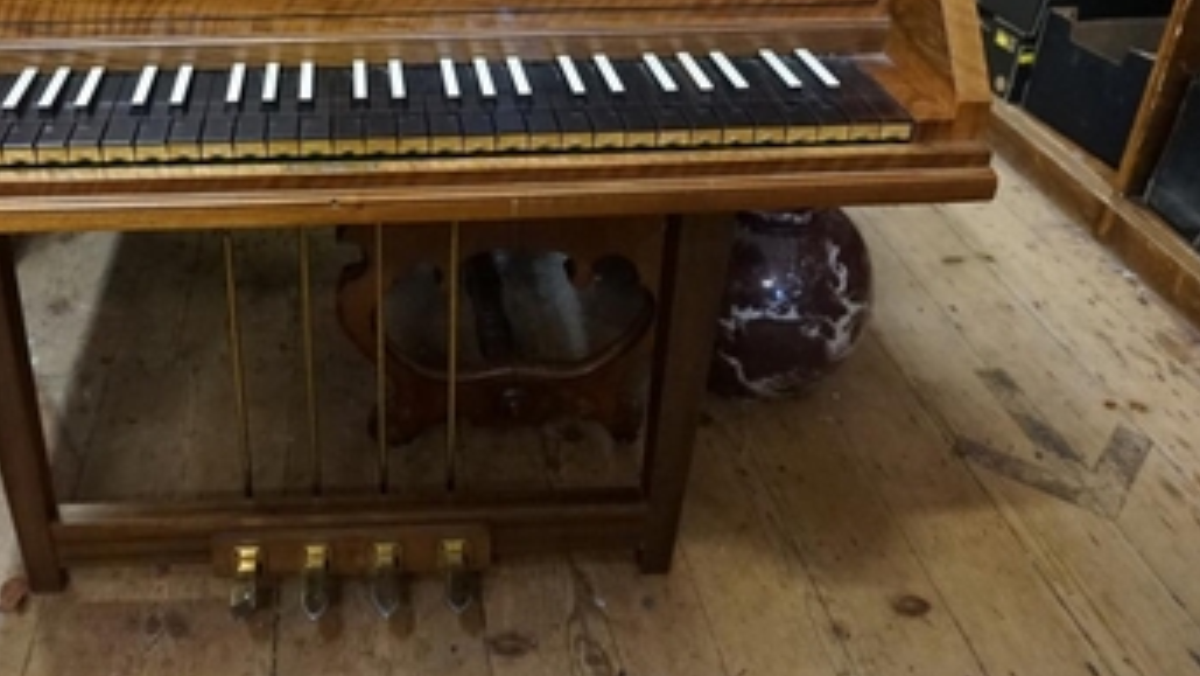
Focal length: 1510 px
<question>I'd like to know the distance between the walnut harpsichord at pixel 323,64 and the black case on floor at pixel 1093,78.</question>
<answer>1.32 m.</answer>
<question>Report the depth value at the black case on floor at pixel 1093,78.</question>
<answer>2.09 m.</answer>
